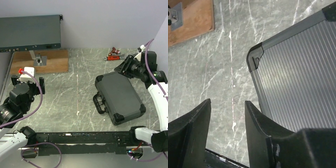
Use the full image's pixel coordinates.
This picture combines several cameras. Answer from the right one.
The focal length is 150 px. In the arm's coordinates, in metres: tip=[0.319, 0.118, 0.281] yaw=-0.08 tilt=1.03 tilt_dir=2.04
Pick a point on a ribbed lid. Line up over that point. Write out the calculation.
Ribbed lid: pixel (320, 77)
Going straight down, the gripper lands at: (292, 89)
Offset right in the picture: about 0.045 m
Offset up in the picture: about 0.024 m
Picture right, in the arm's axes = (cos(yaw), sin(yaw)) = (cos(-0.08), sin(-0.08)) = (0.997, -0.080)
Picture up, in the arm's axes = (-sin(yaw), cos(yaw)) = (0.080, 0.997)
Move = offset right * picture right + offset up * picture up = 0.045 * (0.997, -0.080) + 0.024 * (0.080, 0.997) = (0.047, 0.020) m
Goal = tip + move = (0.319, 0.118) + (0.047, 0.020) = (0.366, 0.138) m
Length of the move = sqrt(0.047^2 + 0.020^2) = 0.051 m
Lined up before the move (within 0.02 m)? 0.051 >= 0.02, so no
